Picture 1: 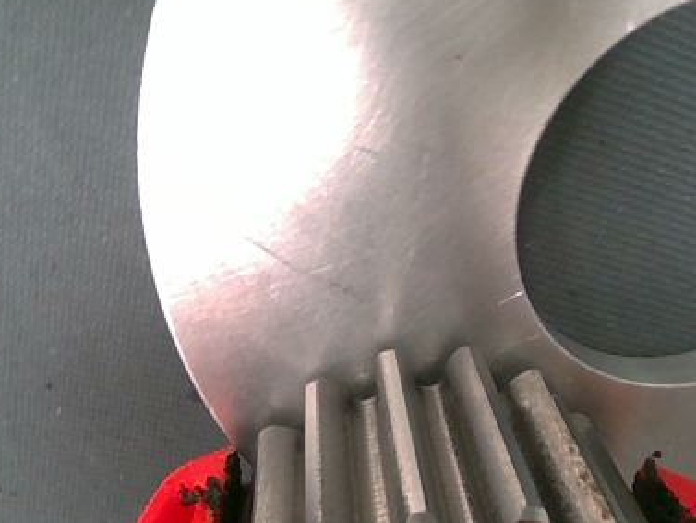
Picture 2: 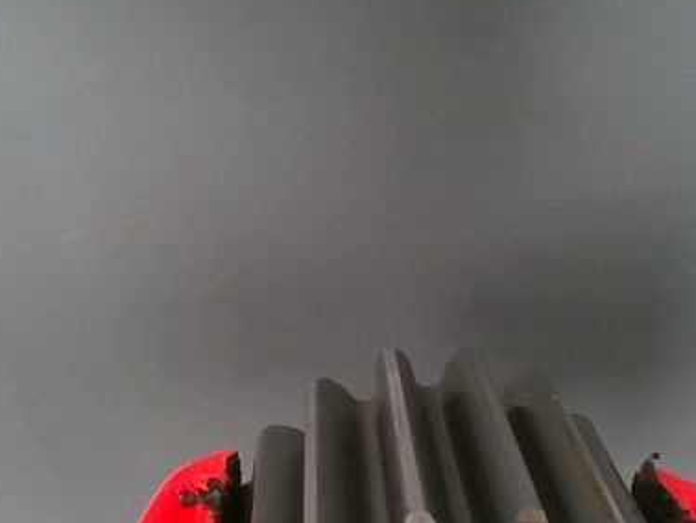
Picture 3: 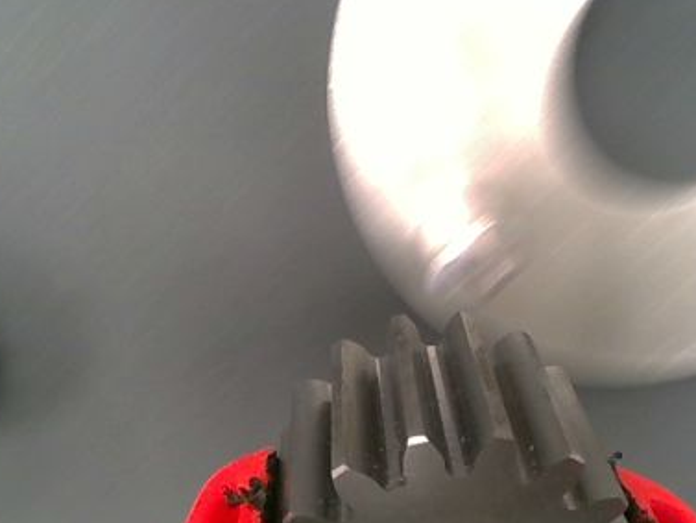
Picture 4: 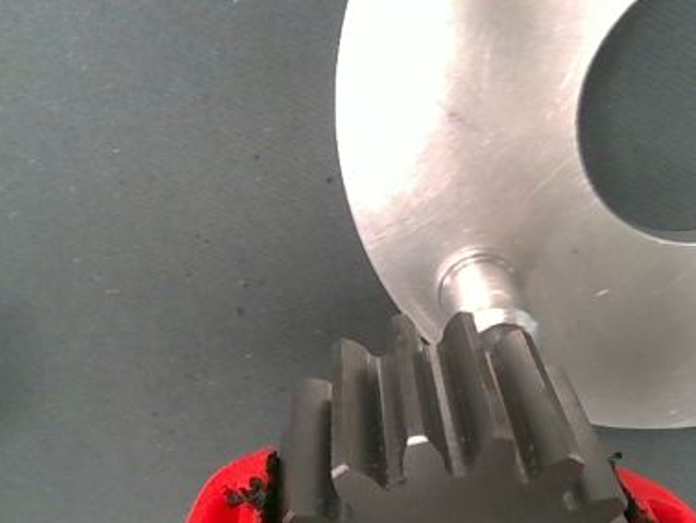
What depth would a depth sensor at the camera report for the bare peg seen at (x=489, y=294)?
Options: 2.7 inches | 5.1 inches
5.1 inches

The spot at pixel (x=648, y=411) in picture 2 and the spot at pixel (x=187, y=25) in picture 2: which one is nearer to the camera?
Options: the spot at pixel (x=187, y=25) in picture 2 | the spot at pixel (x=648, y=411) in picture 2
the spot at pixel (x=187, y=25) in picture 2

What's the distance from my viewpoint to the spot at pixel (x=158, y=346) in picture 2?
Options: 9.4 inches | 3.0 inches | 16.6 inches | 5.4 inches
5.4 inches

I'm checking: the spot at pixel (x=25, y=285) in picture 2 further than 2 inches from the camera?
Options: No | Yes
Yes

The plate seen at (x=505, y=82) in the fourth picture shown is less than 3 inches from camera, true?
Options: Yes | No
No

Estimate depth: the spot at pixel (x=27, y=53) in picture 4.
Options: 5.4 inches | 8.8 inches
5.4 inches

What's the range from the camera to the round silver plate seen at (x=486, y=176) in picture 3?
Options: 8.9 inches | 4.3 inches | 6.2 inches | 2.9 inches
6.2 inches

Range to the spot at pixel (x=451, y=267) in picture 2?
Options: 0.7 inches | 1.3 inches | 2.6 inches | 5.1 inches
5.1 inches

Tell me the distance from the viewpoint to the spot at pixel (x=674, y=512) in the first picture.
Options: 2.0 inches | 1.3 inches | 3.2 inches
3.2 inches

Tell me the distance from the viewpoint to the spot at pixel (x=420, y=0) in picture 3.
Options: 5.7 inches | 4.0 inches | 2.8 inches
5.7 inches

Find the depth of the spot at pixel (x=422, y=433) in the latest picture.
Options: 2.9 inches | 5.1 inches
2.9 inches

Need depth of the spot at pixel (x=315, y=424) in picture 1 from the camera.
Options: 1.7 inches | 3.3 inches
3.3 inches

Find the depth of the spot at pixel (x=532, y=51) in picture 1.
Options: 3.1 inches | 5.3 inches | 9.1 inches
3.1 inches

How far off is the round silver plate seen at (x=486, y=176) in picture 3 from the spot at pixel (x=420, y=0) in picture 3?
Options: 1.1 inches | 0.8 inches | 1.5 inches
1.5 inches

